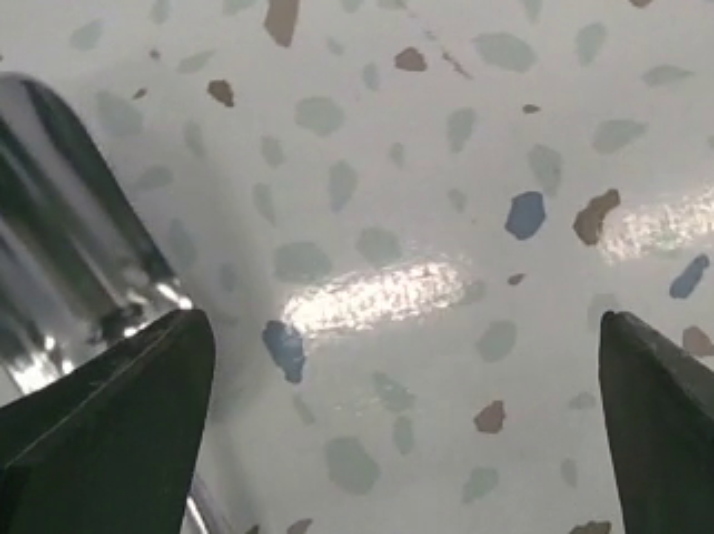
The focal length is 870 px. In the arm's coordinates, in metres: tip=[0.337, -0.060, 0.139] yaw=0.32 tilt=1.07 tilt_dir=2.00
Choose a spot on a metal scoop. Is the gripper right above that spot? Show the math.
Metal scoop: at (36, 234)
Going straight down, the gripper lands at: (499, 350)
Error right in the image ≈ -0.126 m
Error up in the image ≈ 0.032 m
Image right, in the arm's axes = (cos(yaw), sin(yaw)) = (cos(0.32), sin(0.32)) = (0.949, 0.315)
Image up, in the arm's axes = (-sin(yaw), cos(yaw)) = (-0.315, 0.949)
Move = error right · image right + error up · image up = -0.126 · (0.949, 0.315) + 0.032 · (-0.315, 0.949) = (-0.130, -0.009) m
New position = tip + move = (0.337, -0.060) + (-0.130, -0.009) = (0.207, -0.069) m
Distance to move = √((-0.130)² + (-0.009)²) = 0.130 m
Lined up (within 0.02 m)? 0.130 ≥ 0.02, so no
